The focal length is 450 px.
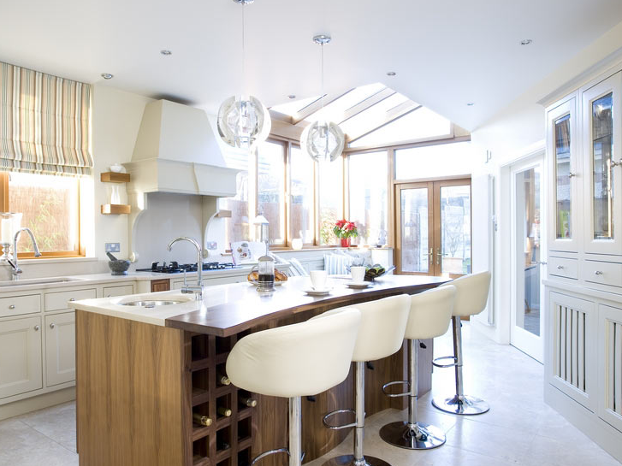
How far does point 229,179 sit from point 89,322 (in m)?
2.84

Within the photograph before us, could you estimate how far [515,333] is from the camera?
5.07 m

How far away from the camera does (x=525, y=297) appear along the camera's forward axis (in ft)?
15.9

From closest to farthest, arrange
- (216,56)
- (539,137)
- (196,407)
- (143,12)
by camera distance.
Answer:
(196,407) < (143,12) < (216,56) < (539,137)

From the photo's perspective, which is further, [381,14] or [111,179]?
[111,179]

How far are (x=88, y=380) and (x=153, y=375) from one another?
569 millimetres

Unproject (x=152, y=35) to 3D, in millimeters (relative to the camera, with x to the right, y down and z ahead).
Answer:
(-1113, -1386, 3119)

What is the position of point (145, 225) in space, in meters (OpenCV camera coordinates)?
(-1.67, -0.08, 4.44)

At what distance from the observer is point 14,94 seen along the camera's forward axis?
353 centimetres

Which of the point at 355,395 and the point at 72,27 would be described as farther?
the point at 72,27

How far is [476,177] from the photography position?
6.05 meters

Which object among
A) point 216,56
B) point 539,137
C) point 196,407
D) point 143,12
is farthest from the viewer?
point 539,137

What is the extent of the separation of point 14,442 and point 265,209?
402 centimetres

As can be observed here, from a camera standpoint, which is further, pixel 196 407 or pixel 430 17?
pixel 430 17

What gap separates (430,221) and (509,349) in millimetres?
2597

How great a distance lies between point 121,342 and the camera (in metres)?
1.99

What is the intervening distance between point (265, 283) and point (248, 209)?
127 inches

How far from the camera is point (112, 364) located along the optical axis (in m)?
2.04

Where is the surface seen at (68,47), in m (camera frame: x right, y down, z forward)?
(-1.79, -1.37, 3.25)

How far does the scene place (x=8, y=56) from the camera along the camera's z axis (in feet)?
11.1

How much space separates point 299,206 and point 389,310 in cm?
487

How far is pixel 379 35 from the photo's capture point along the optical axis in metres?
3.20

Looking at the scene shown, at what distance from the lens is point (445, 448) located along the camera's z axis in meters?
2.64
